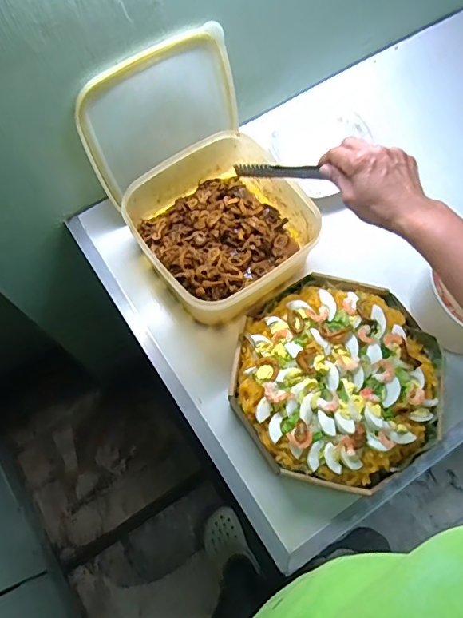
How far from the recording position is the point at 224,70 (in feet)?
2.00

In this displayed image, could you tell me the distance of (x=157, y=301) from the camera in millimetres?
650

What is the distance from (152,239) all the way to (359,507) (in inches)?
17.35

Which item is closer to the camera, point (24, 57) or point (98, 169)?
point (24, 57)

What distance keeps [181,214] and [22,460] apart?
0.92 m

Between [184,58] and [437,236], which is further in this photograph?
[184,58]

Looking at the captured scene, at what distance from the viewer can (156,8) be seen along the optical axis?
0.51 meters

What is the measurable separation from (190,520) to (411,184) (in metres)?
1.03

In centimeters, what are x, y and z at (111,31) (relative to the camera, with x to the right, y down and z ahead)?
(-12.8, -29.5, 49.5)

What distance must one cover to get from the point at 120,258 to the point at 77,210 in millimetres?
102

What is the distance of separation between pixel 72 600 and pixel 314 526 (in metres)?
0.84

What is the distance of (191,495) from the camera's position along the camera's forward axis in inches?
47.52

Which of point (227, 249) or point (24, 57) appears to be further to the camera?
point (227, 249)

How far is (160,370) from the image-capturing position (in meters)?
0.61

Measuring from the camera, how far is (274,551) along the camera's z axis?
54.2 cm

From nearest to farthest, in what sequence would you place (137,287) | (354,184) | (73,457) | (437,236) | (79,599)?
(437,236) < (354,184) < (137,287) < (79,599) < (73,457)

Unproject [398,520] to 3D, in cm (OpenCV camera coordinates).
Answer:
(43.3, 54.9, 120.6)

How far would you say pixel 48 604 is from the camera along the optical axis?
1.03 metres

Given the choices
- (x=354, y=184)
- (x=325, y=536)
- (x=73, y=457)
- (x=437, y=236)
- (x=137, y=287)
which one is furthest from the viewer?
(x=73, y=457)

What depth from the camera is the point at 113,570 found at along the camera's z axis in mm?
1166

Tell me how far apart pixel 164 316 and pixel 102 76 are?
30.2cm

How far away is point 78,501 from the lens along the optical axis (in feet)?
3.97

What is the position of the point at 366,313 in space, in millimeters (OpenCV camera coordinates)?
(171, 6, 592)
